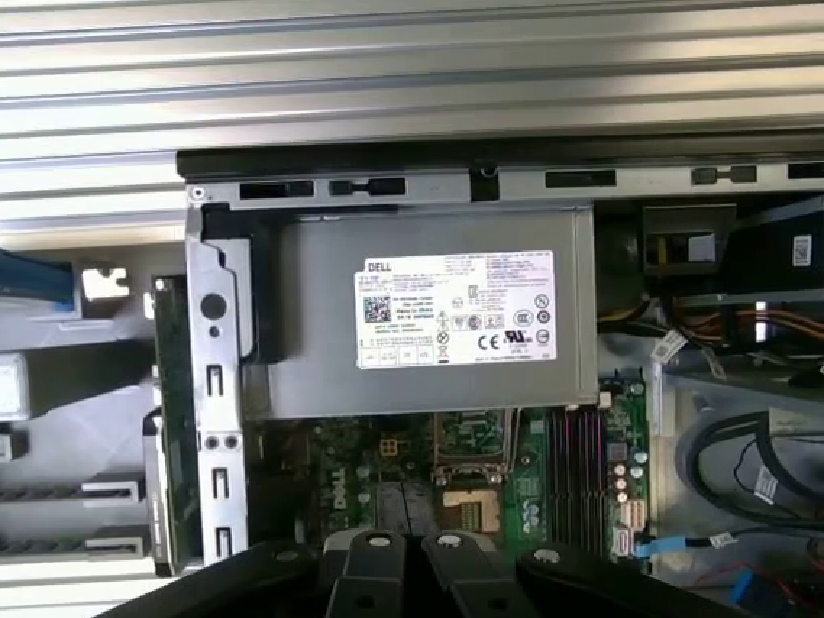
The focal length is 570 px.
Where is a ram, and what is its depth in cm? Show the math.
Position in the image: (173, 408)
Edges: (168, 277), (187, 561)
Span in the image = √((187 - 168)² + (561 - 277)²) = 285 px
Physical span ≈ 15.9 cm
Distance = focal length · physical span / span in the image = 570 · 15.9 / 285 = 31.8 cm
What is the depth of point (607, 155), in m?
0.21
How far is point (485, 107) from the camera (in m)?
0.37
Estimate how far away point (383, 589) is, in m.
0.10
